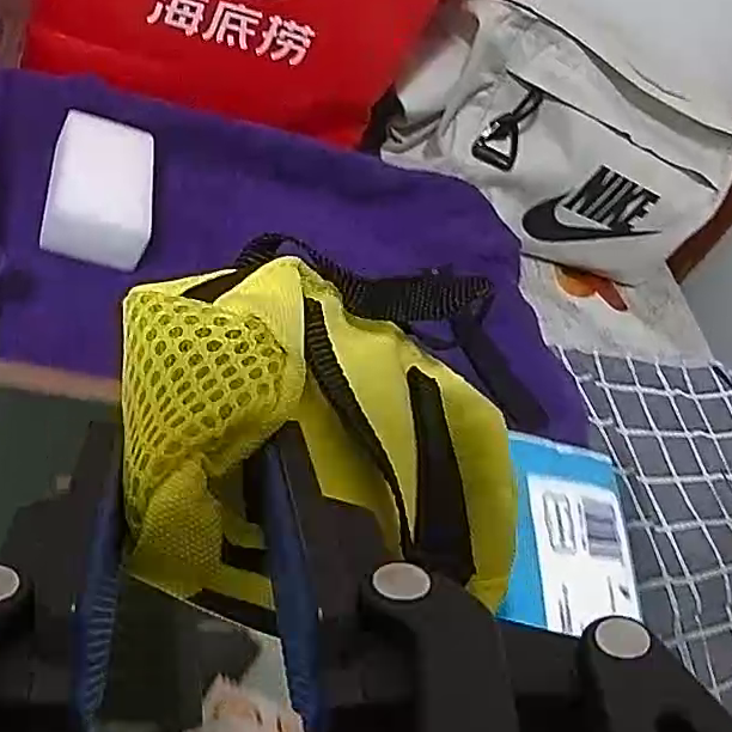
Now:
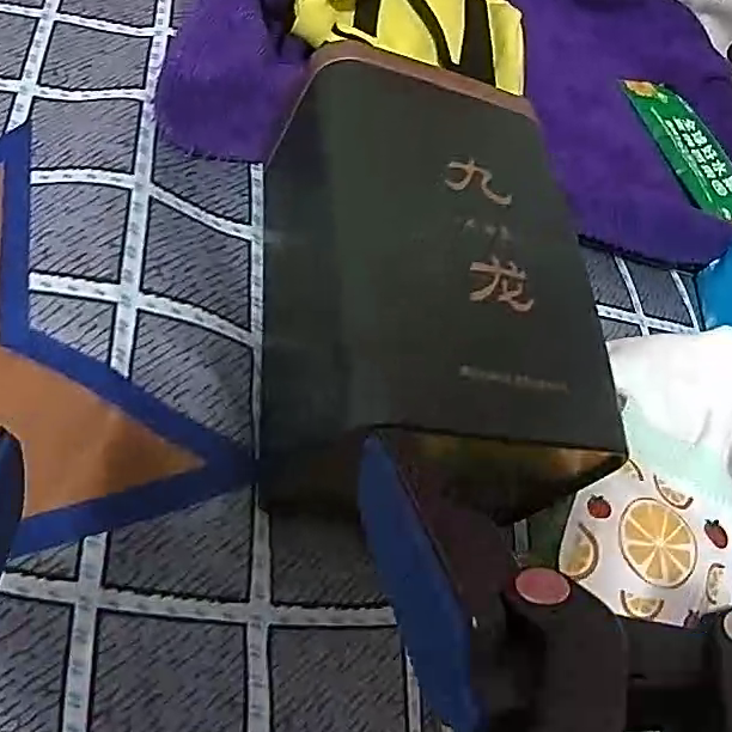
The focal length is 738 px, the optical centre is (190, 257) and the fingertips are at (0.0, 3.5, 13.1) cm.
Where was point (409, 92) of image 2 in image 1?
[42, 406]
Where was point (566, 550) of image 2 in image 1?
out of view
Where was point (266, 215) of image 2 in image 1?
out of view
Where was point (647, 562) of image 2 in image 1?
out of view
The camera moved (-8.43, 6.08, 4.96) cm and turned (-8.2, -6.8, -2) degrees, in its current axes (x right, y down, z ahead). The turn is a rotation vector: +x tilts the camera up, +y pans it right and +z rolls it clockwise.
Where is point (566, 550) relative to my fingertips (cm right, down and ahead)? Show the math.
Match in image 1: out of view, so can't triangulate
Estimated depth ~ 15.9 cm
Right of the camera ~ 9.5 cm
Down from the camera ~ 7.4 cm
From the fingertips = (right, down, depth) - fingertips = (9.5, 7.4, 15.9) - (0.0, 3.5, 13.1) = (9.5, 3.9, 2.8) cm
Would the fingertips close on that exact spot? no
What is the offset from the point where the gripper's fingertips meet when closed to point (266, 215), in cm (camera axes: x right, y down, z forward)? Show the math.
Match in image 1: out of view, so can't triangulate
Estimated depth ~ 22.5 cm
Right of the camera = (x - centre x) * depth / focal length = (266 - 190) * 22.5 / 738 = 2.3 cm
Down from the camera = (y - centre y) * depth / focal length = (215 - 257) * 22.5 / 738 = -1.3 cm
From the fingertips = (right, down, depth) - fingertips = (2.3, -1.3, 22.5) - (0.0, 3.5, 13.1) = (2.3, -4.8, 9.4) cm
Would the fingertips close on that exact spot? no
